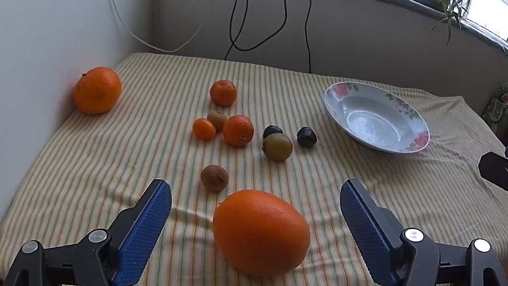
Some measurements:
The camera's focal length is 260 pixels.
To move the striped cloth near 94,168 off the picture by the shortest route, should it be slid right or left?
left

If the robot was trying to centre the flowered bowl near 377,118, did its aim overshoot to the left?
yes

